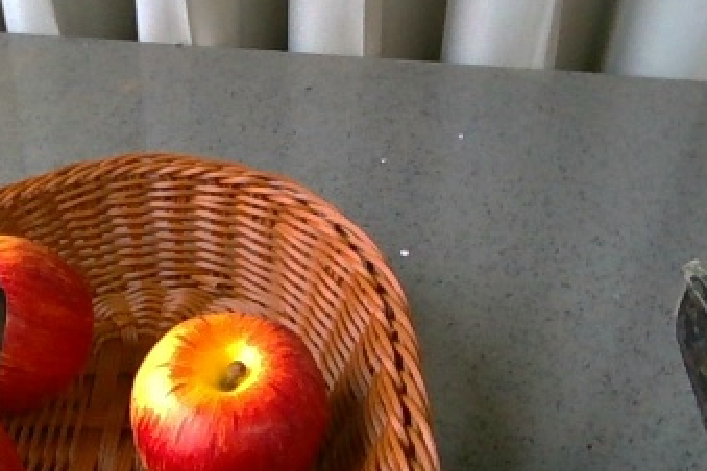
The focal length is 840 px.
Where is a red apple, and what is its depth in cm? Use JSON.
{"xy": [228, 401], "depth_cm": 28.9}
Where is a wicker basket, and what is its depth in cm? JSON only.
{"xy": [178, 238], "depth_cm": 43.6}
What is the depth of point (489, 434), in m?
0.374
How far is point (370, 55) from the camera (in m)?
0.694
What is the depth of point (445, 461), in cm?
36.2
